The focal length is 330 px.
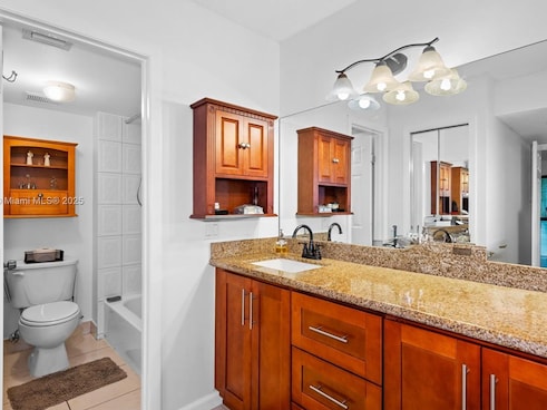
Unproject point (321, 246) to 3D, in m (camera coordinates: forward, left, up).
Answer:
(2.34, -0.35, -0.30)

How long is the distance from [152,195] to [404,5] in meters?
1.80

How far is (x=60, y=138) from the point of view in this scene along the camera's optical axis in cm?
361

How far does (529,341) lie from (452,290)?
0.53 m

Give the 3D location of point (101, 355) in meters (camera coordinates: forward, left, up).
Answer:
(3.03, 1.50, -1.34)

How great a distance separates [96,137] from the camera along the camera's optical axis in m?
3.69

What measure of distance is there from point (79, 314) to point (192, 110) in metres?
2.04

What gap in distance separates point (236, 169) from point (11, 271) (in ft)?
8.09

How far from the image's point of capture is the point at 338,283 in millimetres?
1521

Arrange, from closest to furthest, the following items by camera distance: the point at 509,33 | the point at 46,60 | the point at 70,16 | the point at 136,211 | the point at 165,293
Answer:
the point at 509,33 → the point at 70,16 → the point at 165,293 → the point at 46,60 → the point at 136,211

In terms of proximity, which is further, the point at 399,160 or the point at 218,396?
the point at 218,396

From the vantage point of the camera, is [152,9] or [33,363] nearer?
[152,9]

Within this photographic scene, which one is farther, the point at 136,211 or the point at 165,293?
the point at 136,211

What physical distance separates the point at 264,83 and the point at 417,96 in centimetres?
121

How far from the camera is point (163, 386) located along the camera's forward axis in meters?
2.02

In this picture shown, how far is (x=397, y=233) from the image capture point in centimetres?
188

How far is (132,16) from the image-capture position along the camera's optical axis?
6.17 ft

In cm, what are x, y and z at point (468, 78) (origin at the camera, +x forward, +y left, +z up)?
(154, -97, 63)

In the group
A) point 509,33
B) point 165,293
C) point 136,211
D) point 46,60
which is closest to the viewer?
point 509,33

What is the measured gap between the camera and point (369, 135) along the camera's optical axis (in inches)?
80.0

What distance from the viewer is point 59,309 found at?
9.53 feet

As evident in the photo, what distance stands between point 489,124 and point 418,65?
45 centimetres

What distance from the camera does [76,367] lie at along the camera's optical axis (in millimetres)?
2834
